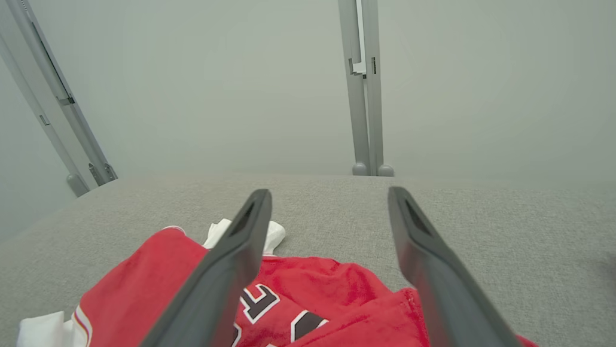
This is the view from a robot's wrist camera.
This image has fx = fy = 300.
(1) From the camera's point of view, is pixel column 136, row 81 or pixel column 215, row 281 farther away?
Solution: Pixel column 136, row 81.
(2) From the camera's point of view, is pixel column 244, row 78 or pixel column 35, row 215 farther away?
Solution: Pixel column 35, row 215.
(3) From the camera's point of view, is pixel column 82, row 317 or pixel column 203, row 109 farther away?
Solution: Pixel column 203, row 109.
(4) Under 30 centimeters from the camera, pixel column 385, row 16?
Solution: No.
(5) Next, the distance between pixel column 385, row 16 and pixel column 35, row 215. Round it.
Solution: Around 121 centimeters.
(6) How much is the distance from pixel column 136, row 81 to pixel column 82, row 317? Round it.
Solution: Around 83 centimeters.
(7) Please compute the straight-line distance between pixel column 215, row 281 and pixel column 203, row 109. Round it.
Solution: Around 88 centimeters.
